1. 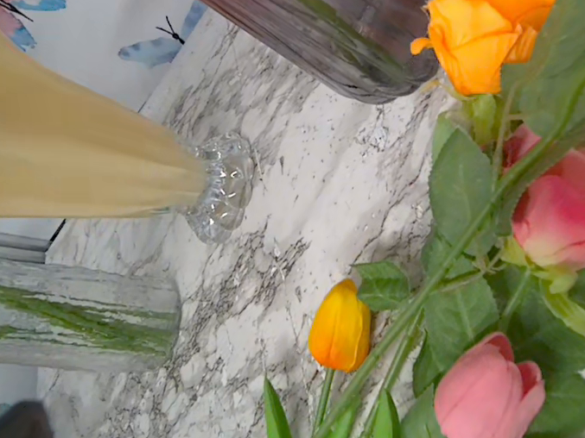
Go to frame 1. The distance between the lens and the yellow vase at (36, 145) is 0.371 metres.
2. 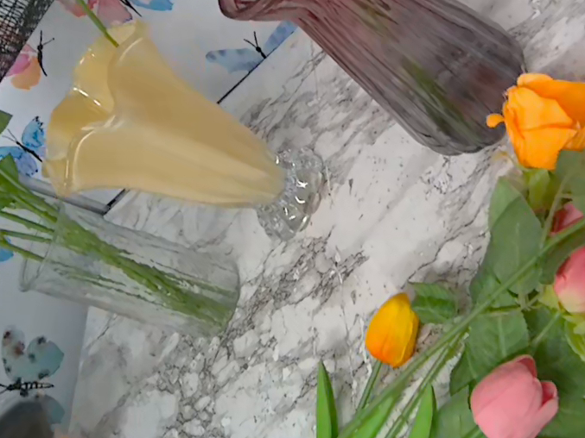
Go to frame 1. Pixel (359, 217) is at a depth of 0.376 metres.
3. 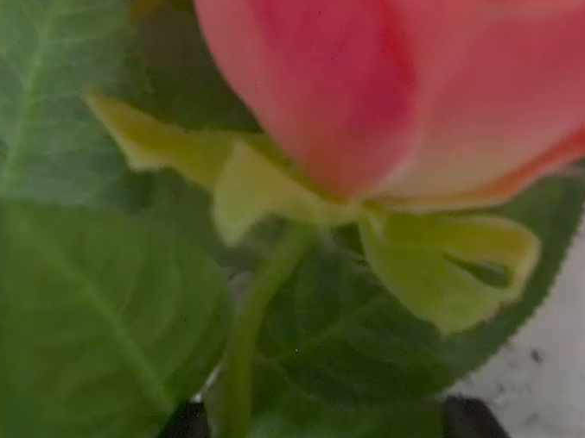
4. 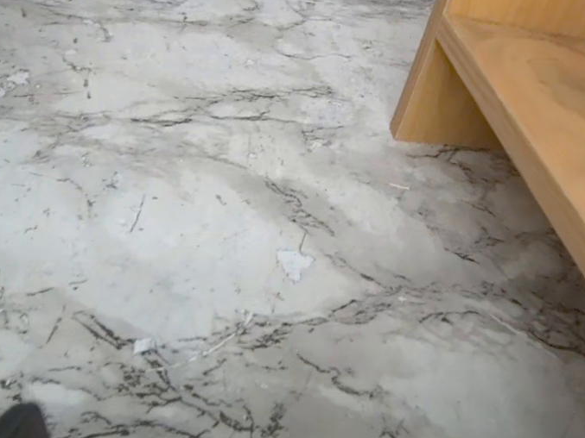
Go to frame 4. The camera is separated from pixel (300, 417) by 0.211 metres.
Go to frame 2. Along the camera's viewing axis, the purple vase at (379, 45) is 0.357 metres out.
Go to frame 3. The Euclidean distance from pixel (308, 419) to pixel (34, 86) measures 0.068 metres.
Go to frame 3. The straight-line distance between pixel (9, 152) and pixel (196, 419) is 0.047 metres.
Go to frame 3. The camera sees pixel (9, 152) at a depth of 0.084 metres.
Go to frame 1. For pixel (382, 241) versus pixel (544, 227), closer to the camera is pixel (544, 227).
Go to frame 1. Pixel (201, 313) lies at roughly 0.510 metres from the camera.
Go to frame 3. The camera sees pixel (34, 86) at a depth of 0.080 metres.
